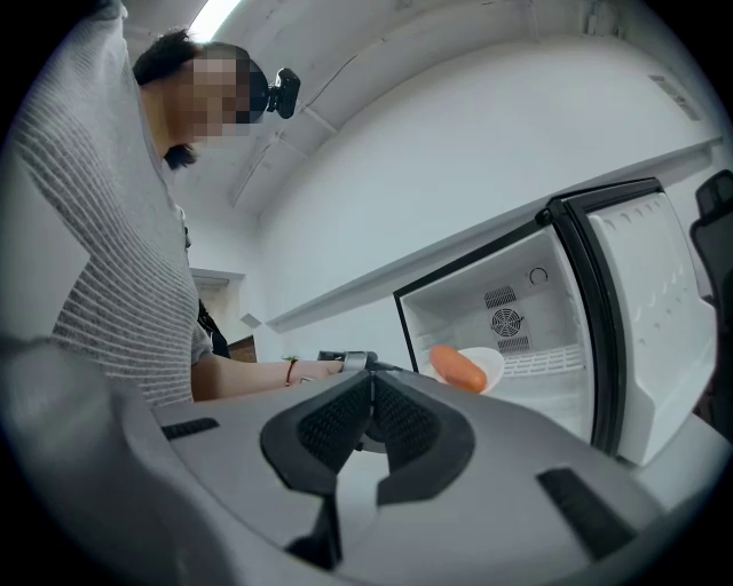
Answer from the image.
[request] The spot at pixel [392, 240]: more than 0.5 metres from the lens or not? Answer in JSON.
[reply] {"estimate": true}
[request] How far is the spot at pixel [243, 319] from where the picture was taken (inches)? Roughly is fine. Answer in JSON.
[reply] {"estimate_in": 77}
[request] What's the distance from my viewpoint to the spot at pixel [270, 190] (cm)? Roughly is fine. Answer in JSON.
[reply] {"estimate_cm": 194}
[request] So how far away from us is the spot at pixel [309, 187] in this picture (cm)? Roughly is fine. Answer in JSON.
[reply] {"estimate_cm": 153}
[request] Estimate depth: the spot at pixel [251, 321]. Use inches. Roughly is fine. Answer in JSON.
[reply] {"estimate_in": 76}
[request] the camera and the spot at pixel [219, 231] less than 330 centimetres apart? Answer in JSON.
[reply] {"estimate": true}
